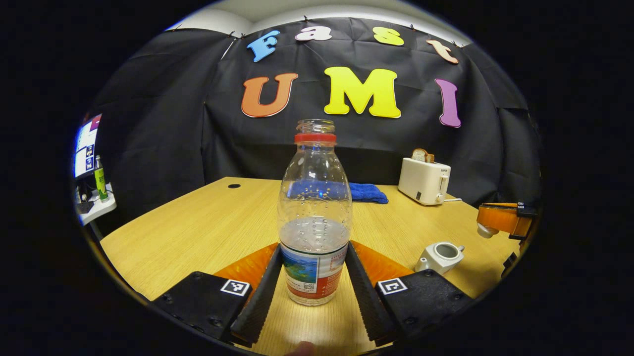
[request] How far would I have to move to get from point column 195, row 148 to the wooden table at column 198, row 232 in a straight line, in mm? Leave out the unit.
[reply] 593
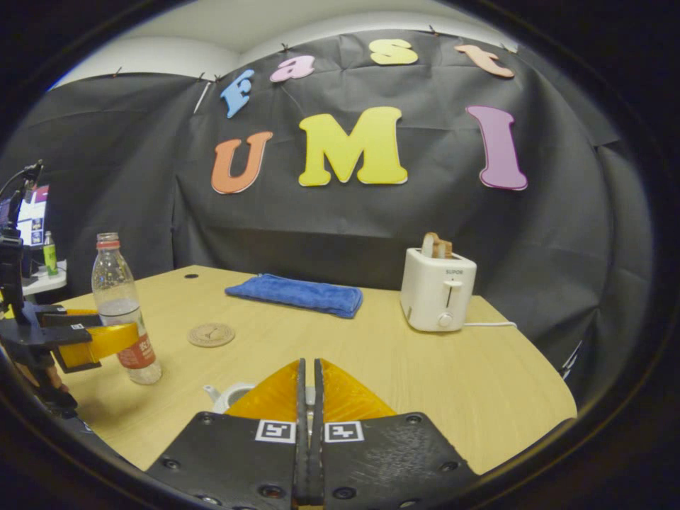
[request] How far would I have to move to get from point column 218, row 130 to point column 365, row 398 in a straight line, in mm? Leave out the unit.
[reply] 1307
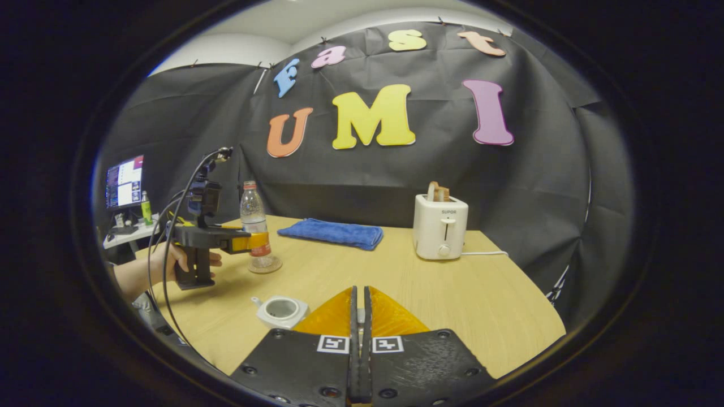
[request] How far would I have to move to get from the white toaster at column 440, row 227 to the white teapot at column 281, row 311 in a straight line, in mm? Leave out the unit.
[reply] 379
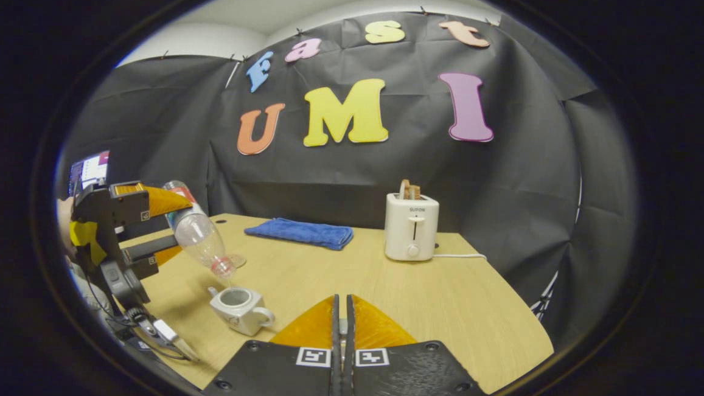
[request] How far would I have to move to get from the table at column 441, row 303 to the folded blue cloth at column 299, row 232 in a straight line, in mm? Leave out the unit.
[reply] 477
